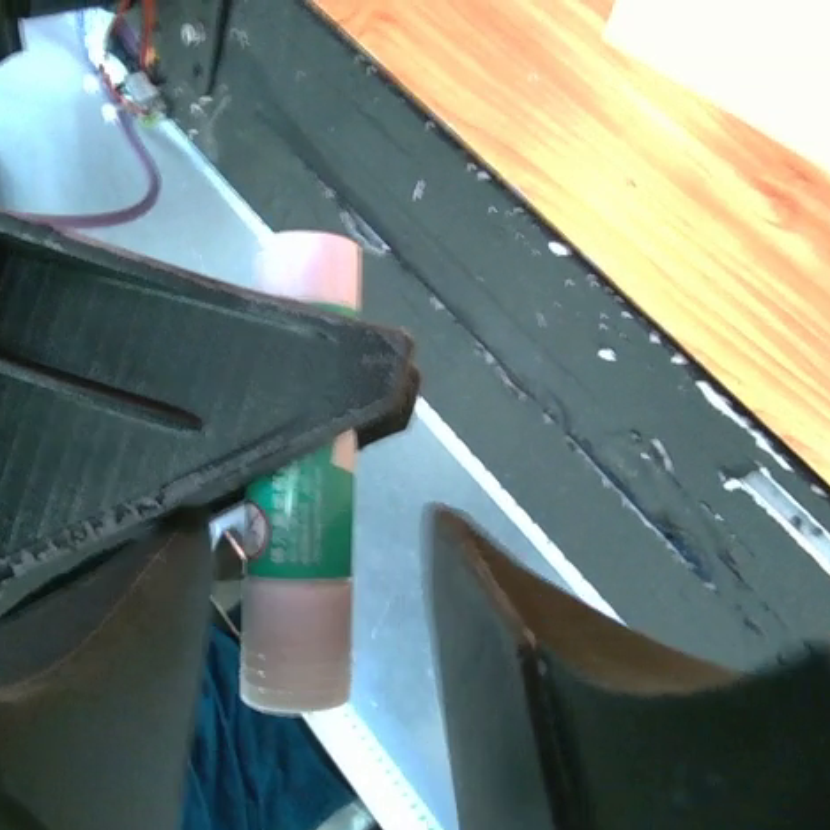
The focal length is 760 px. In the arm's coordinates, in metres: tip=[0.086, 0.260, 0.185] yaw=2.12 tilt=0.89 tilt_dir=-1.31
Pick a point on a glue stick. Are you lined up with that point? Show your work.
Glue stick: at (299, 503)
Spot straight below the gripper: (727, 255)
Gap right in the picture ≈ 0.013 m (measured parallel to the ground, though from here the point appears left of the landing spot)
Gap up in the picture ≈ 0.017 m (measured parallel to the ground, though from here the point appears below the landing spot)
Picture right, in the arm's axes = (cos(yaw), sin(yaw)) = (cos(2.12), sin(2.12)) = (-0.522, 0.853)
Picture up, in the arm's axes = (-sin(yaw), cos(yaw)) = (-0.853, -0.522)
Move = gap right · picture right + gap up · picture up = 0.013 · (-0.522, 0.853) + 0.017 · (-0.853, -0.522) = (-0.021, 0.002) m
Target = tip + move = (0.086, 0.260) + (-0.021, 0.002) = (0.065, 0.262) m
Length of the move = √((-0.021)² + 0.002²) = 0.021 m
Lined up (within 0.02 m)? 0.021 ≥ 0.02, so no
